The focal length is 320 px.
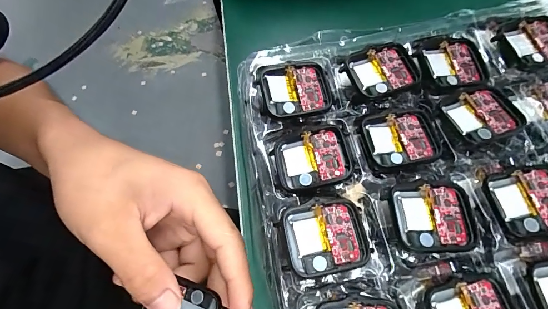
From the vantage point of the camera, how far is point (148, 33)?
1.217m

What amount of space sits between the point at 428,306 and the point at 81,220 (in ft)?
0.609

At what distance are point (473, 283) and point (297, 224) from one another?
93 mm

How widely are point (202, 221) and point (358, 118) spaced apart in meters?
0.114

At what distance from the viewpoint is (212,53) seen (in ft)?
3.802

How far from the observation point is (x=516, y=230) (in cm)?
17.1

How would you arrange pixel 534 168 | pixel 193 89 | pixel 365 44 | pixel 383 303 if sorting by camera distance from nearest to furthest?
pixel 383 303 → pixel 534 168 → pixel 365 44 → pixel 193 89

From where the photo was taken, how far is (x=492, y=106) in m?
0.199

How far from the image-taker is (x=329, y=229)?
6.80 inches

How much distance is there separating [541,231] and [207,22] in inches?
49.18

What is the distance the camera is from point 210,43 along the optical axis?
1167 millimetres

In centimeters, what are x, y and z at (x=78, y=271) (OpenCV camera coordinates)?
(-20.0, 11.9, 32.8)

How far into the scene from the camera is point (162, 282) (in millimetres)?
173

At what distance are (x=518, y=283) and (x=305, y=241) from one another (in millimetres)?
109

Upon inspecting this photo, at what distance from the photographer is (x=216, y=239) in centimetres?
17.7

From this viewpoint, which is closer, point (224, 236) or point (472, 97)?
point (224, 236)

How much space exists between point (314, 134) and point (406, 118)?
61 millimetres

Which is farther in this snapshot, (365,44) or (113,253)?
(365,44)

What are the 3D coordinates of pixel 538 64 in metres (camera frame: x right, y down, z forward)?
(0.173, -0.059, 0.209)

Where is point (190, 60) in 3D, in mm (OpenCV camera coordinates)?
(-301, -340, 1160)

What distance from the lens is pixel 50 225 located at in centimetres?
31.9

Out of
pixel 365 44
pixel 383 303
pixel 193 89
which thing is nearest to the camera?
pixel 383 303

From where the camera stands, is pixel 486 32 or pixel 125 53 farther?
pixel 125 53
